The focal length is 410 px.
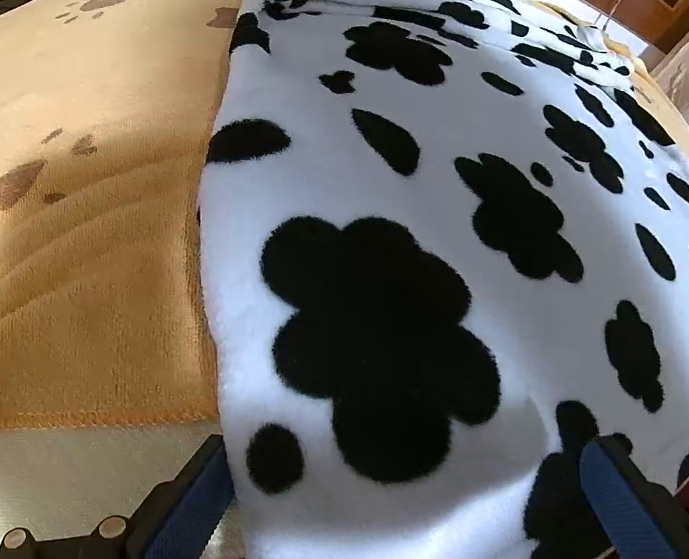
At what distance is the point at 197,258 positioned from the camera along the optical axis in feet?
0.450

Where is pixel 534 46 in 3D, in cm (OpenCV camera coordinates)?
(16.6, -22.6, 30.8)

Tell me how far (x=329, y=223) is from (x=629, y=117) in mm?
396

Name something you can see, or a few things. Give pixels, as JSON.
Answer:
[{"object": "tan paw-print blanket", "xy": [54, 188]}]

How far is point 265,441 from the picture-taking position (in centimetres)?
9.2

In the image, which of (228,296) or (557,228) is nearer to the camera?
(228,296)

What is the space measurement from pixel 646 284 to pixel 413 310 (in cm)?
16.5

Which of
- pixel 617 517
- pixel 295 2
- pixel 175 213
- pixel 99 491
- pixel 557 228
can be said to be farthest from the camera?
pixel 295 2

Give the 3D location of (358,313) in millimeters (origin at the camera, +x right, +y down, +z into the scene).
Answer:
(4, 9, 111)

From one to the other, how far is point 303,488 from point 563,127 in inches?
11.16

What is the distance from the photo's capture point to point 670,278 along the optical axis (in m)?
0.198

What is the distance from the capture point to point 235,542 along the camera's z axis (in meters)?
0.094

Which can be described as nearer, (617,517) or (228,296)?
(617,517)

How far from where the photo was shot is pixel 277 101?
6.14 inches

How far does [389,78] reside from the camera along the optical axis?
0.217 meters

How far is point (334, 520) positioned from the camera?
8.5cm

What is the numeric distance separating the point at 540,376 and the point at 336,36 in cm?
23.3

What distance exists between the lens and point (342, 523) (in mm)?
85
